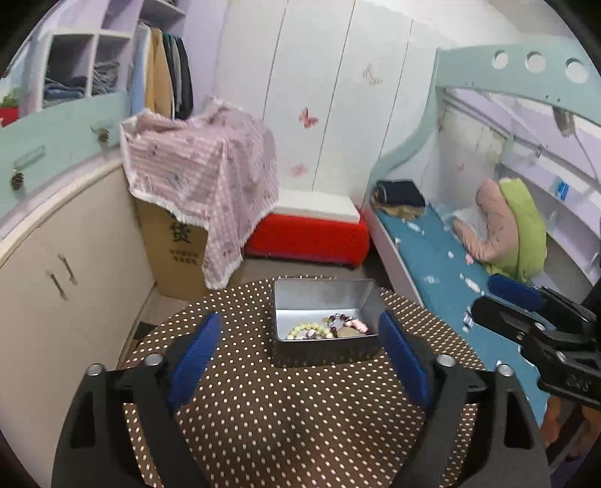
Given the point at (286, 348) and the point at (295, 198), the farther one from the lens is the point at (295, 198).
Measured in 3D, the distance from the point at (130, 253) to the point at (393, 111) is one hundred sixty-nine centimetres.
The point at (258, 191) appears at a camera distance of one hundred sixteen centimetres.
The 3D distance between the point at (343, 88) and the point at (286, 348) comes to one hundred forty-seven centimetres.
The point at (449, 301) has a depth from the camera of eighty-two centimetres.
